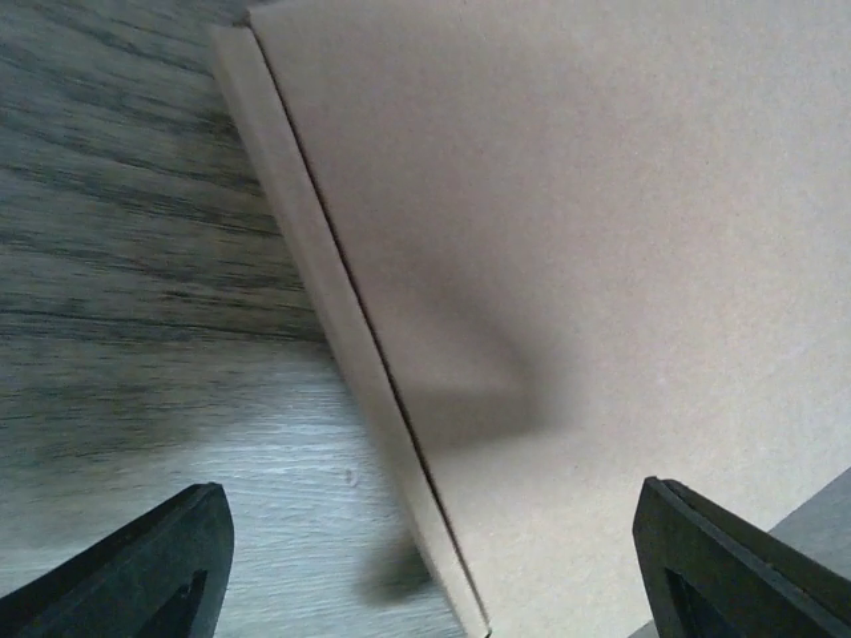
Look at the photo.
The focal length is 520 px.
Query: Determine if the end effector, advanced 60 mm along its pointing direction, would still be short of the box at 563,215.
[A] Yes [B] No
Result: B
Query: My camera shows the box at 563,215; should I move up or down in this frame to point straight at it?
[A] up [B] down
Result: A
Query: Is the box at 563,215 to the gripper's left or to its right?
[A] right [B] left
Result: A
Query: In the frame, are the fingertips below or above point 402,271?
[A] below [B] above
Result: A
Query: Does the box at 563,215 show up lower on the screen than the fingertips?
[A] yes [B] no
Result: B
